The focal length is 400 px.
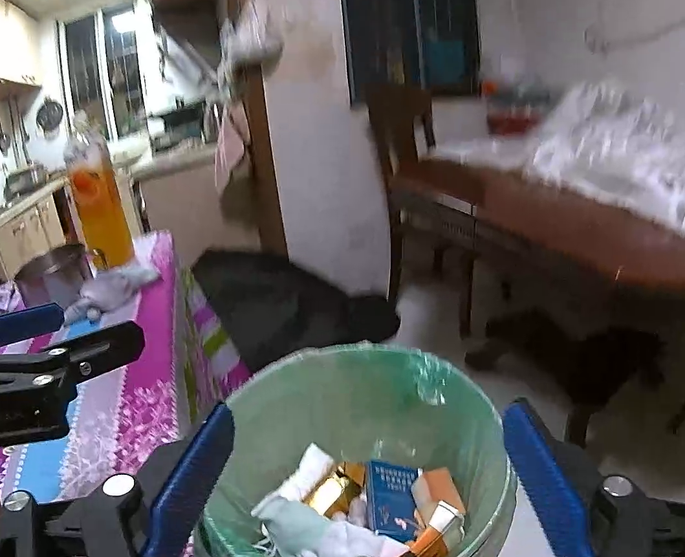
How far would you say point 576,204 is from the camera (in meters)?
0.632

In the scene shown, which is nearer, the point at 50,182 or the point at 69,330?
the point at 69,330

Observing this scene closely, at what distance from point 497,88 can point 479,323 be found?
3.632ft

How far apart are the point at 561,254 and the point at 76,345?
1.772 feet

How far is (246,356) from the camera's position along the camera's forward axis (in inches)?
49.60

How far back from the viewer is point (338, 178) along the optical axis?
1635mm

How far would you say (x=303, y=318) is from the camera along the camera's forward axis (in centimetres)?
145.3

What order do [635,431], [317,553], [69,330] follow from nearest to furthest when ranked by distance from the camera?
[317,553] < [69,330] < [635,431]

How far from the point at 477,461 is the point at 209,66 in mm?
2361

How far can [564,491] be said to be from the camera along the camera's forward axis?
0.068m

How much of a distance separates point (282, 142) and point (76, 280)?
1112mm

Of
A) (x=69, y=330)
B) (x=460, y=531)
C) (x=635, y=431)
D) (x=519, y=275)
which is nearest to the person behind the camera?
(x=460, y=531)

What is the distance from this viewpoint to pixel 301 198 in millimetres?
1599

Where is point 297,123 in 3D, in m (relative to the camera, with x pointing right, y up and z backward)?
(-0.179, 0.605, -1.469)

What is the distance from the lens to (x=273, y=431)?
0.362 meters

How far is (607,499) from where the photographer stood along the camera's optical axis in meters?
0.059

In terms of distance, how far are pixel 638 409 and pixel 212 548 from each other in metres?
1.294

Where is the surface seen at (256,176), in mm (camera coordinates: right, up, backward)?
(-344, 404, -1527)

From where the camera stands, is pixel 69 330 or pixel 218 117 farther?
pixel 218 117

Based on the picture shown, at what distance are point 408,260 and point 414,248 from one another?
63 mm

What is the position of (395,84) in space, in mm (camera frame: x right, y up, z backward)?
(226, 878, -1637)

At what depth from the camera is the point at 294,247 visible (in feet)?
5.498

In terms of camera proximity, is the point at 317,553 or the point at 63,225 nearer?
the point at 317,553
